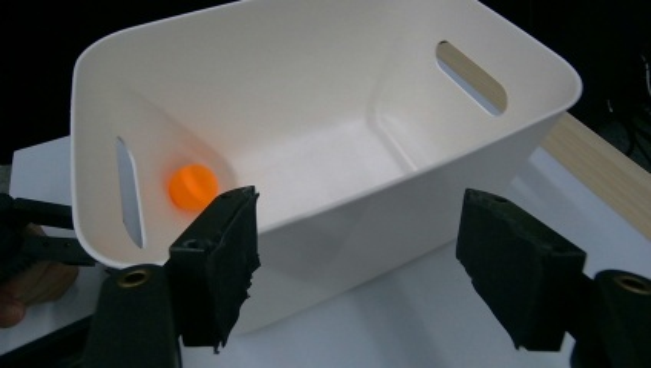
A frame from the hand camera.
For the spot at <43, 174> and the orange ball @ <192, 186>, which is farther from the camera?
Looks like the spot at <43, 174>.
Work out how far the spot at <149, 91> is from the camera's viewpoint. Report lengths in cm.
Maybe 24.8 cm.
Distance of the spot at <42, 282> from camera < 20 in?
Yes
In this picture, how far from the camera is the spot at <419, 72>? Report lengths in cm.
I'd estimate 30.5 cm.
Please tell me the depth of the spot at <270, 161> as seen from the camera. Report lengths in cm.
Around 33.9 cm.
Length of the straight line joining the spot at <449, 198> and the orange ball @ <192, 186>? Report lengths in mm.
Somewhere around 190 mm.
